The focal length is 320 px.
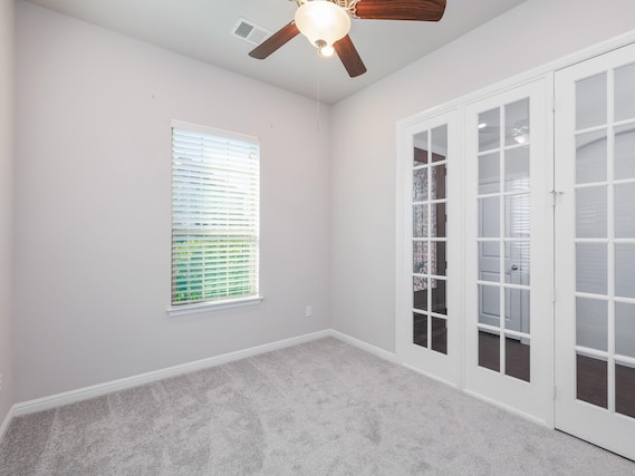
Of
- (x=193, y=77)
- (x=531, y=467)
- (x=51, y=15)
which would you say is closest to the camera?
(x=531, y=467)

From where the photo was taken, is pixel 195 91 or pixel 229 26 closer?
pixel 229 26

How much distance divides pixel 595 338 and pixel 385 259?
73.1 inches

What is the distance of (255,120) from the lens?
359 centimetres

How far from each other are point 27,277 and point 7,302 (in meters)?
0.23

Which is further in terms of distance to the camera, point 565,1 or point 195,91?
point 195,91

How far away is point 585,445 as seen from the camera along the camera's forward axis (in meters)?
1.93

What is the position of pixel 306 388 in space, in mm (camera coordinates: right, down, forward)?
(-91, 1311, 2769)

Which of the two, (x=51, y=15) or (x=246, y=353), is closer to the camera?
(x=51, y=15)

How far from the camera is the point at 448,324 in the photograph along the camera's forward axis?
2.81 metres

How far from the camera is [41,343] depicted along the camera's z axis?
253 centimetres

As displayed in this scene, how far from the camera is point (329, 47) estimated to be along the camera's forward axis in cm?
169

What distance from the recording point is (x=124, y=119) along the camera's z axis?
285 centimetres

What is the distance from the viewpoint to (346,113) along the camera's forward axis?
3973mm

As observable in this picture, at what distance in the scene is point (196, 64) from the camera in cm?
322

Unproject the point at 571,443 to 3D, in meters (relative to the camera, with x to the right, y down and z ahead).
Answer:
(1.63, 1.32, 1.96)

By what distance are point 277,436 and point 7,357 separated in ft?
6.45

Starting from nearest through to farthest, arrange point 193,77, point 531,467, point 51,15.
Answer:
point 531,467 → point 51,15 → point 193,77

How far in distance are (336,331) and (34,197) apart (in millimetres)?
3270

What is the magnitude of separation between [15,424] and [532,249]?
389 cm

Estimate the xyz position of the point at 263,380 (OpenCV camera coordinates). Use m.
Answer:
(-0.49, 1.31, 2.94)

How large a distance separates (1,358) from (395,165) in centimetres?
349

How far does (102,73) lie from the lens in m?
2.76
